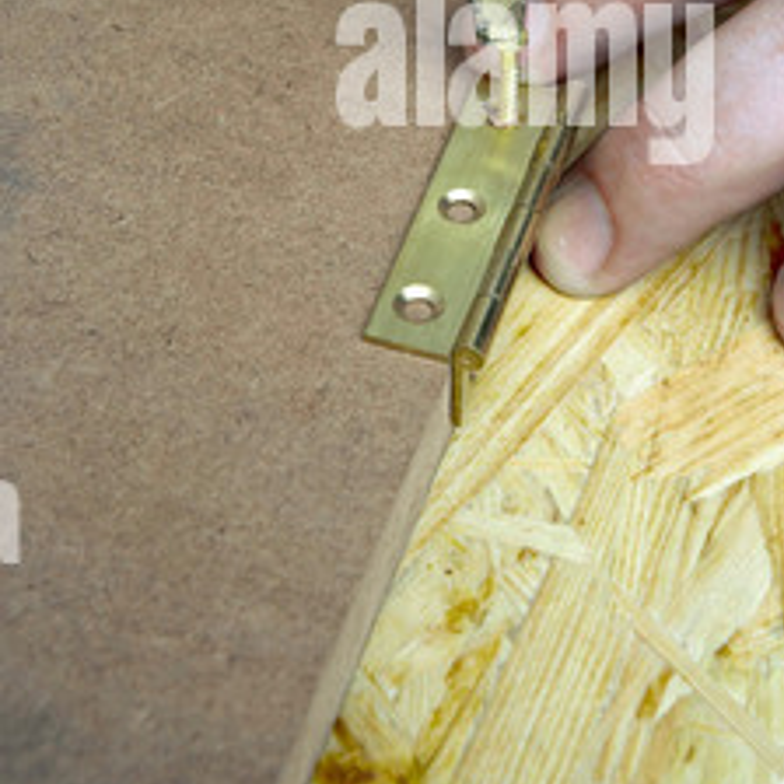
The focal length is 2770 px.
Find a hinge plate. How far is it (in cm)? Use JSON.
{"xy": [474, 236], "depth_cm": 38.0}
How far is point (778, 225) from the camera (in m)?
0.40
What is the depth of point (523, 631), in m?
0.35
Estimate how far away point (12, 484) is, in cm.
34.8
